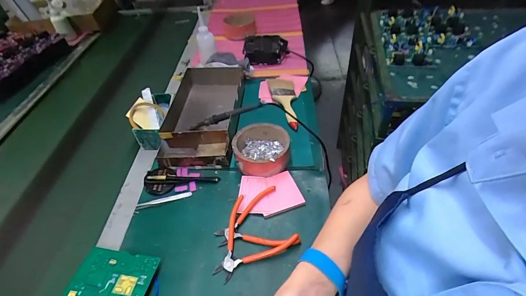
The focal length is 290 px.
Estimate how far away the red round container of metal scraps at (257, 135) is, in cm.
63.7
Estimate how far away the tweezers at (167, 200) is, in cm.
60.1
